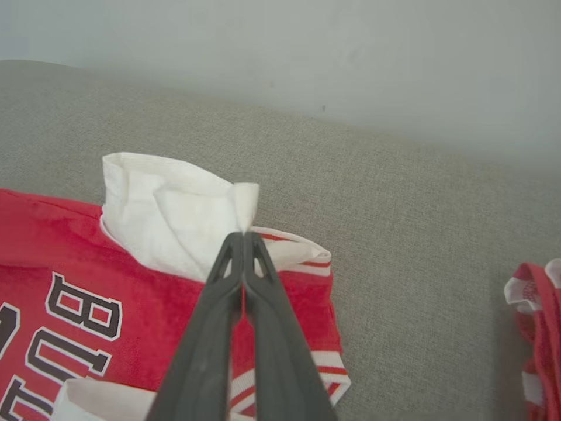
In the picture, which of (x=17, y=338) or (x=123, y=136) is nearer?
(x=17, y=338)

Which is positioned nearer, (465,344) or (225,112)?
(465,344)

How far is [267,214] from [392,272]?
0.323 ft

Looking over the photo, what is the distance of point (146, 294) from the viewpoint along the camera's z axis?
0.188 meters

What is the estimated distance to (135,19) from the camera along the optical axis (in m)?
0.439

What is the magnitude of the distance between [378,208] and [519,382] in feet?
0.448

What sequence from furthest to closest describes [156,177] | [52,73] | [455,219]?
[52,73], [455,219], [156,177]

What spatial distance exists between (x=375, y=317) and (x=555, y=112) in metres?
0.372

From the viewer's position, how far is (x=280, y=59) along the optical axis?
16.60 inches

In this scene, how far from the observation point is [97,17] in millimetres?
457

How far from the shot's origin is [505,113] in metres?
0.384

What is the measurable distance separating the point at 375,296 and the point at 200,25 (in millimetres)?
442

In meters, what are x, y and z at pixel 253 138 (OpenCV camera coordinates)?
(-0.027, -0.072, 0.283)

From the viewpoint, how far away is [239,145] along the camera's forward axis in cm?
27.6

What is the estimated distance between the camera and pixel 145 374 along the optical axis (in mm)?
163

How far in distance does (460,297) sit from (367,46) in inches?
12.47

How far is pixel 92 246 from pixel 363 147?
0.253 meters

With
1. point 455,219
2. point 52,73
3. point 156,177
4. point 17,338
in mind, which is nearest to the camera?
point 156,177

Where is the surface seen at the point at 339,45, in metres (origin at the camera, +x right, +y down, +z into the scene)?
(0.078, -0.217, 0.380)

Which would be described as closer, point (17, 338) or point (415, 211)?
point (17, 338)

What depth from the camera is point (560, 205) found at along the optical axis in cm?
25.8

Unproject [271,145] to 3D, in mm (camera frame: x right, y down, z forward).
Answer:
(-9, -63, 278)

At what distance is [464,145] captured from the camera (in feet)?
1.452
